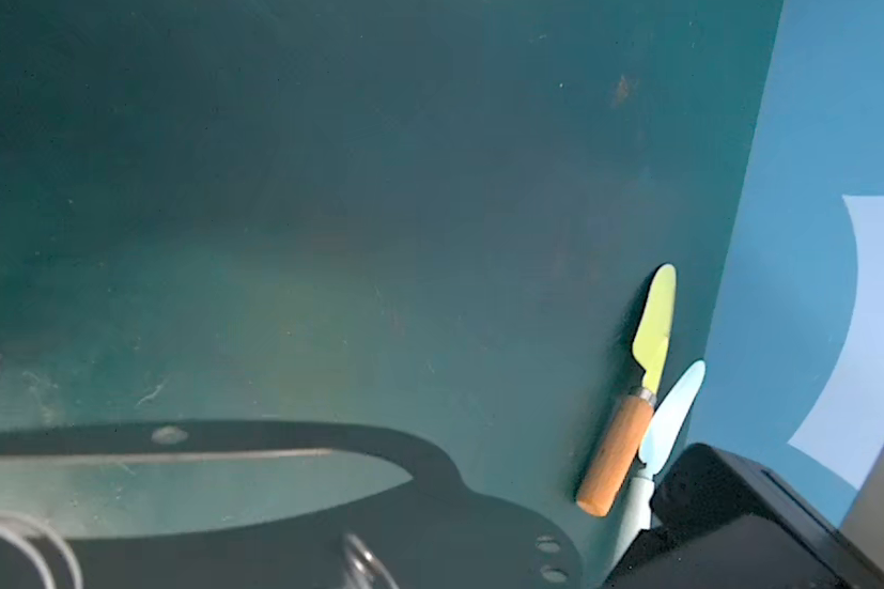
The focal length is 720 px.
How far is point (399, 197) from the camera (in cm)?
27.2
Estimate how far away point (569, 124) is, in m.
0.364
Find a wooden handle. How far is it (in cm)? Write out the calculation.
Pixel: (604, 478)
Edges: (589, 514), (642, 394)
Apparent size = sqrt((642 - 589)**2 + (514 - 394)**2) = 131 px
Actual size ~ 8.2 cm
Depth = focal length * actual size / apparent size = 720 * 8.2 / 131 = 45.1 cm
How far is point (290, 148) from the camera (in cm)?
22.6
